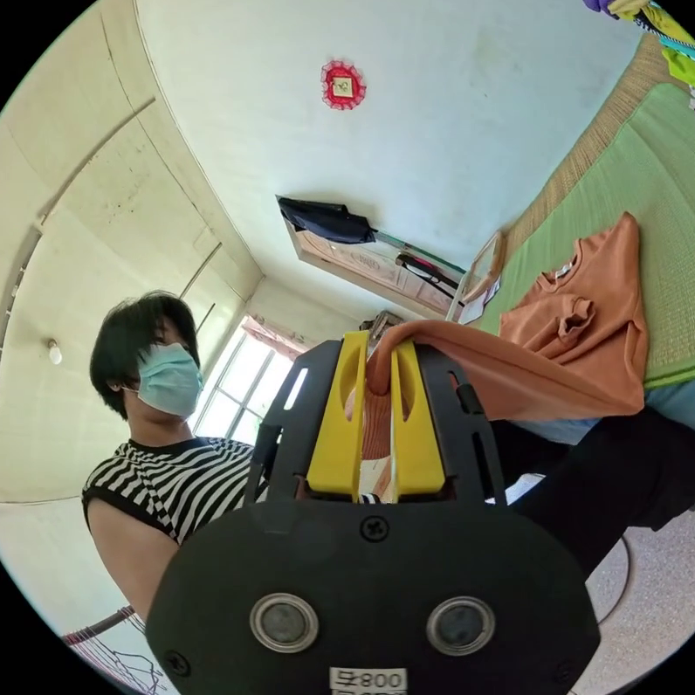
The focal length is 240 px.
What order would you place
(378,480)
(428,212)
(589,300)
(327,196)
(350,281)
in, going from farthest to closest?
(378,480) > (350,281) > (327,196) > (428,212) > (589,300)

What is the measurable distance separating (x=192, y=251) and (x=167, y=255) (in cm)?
32.0

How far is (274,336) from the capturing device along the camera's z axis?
136.14 inches

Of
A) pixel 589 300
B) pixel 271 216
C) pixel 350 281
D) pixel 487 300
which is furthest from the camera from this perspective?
pixel 350 281

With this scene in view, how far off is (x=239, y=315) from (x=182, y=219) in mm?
1839

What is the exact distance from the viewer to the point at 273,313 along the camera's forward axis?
359.2cm

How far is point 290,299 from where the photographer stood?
141.73 inches

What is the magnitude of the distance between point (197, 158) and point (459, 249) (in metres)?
2.395

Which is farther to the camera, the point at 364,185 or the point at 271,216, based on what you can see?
the point at 271,216

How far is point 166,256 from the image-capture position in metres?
1.978

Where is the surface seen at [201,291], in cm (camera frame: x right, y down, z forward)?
(-180.8, -66.6, 268.5)

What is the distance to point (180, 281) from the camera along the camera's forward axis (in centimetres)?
232.2

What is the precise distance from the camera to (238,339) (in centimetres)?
370.1

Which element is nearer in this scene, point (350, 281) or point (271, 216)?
point (271, 216)

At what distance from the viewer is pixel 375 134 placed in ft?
3.027

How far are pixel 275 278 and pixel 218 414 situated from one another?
7.623 ft

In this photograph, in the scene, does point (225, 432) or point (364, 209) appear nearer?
point (364, 209)

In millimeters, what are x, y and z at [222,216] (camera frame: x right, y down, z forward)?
(-1445, -1432, 2341)

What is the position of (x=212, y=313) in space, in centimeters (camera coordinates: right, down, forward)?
(-185.1, -45.2, 307.0)

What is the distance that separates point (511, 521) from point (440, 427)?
36 mm

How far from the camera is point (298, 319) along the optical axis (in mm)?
3556

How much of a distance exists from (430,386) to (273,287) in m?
3.855

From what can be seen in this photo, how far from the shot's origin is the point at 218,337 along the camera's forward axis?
344.0 cm
